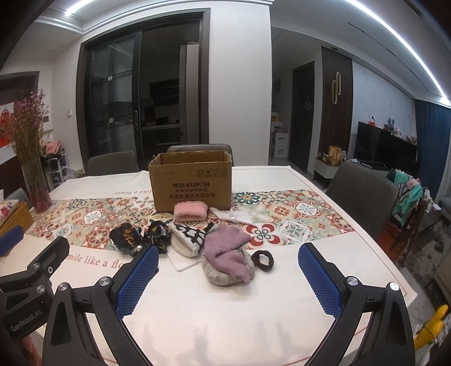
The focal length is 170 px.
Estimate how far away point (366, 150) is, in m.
2.371
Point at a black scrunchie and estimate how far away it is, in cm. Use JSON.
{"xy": [256, 257], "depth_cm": 34.6}
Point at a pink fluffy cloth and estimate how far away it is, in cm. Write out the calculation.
Pixel: (190, 210)
Edges: (173, 212), (207, 210)
Size in pixels = √((207 − 173)² + (212 − 210)²) = 34 px
True size ≈ 9.3 cm
Distance = focal length × true size ÷ size in pixels = 170 × 9.3 ÷ 34 = 46.5 cm
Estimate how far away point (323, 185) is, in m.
2.445
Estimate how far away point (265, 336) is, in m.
0.199
